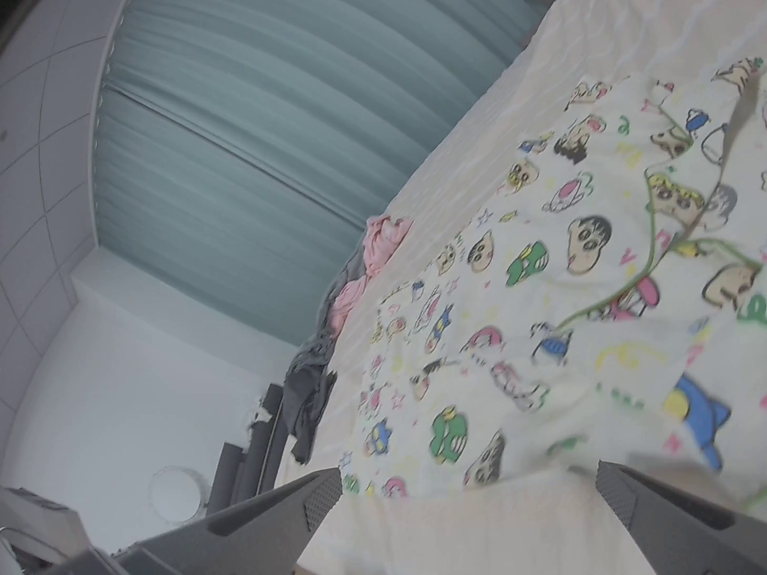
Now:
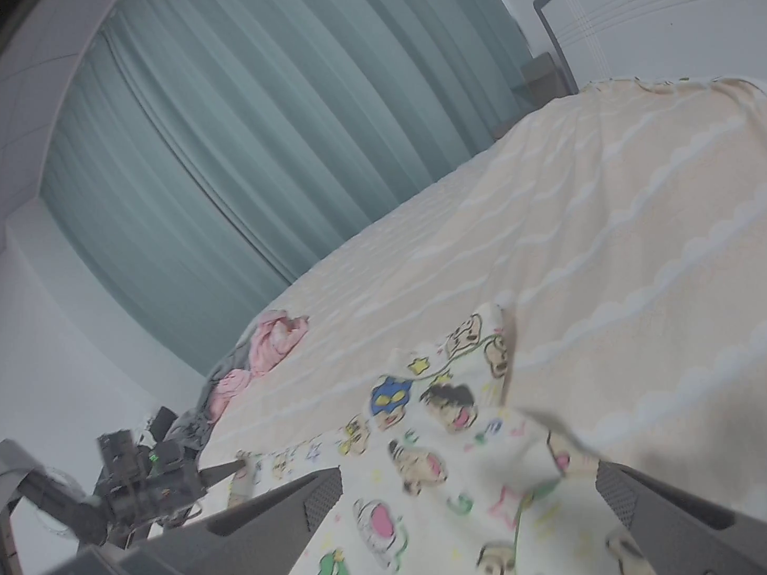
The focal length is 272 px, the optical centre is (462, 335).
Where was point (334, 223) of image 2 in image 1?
[394, 163]
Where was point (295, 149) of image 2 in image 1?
[341, 108]
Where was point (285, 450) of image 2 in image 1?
[436, 259]
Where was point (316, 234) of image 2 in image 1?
[378, 179]
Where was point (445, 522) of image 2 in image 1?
[616, 145]
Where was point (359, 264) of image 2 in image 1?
[441, 164]
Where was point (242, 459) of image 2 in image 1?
[389, 297]
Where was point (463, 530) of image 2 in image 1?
[631, 138]
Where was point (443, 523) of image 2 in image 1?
[615, 147]
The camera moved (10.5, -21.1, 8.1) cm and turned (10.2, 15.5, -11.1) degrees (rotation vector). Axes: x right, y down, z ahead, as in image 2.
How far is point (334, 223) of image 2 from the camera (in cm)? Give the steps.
Match in image 1: (394, 163)
Lens distortion: too large to triangulate
Depth ~ 130.6 cm
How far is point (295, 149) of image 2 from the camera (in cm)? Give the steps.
Match in image 1: (341, 108)
Lens distortion: too large to triangulate
Depth ~ 103.0 cm
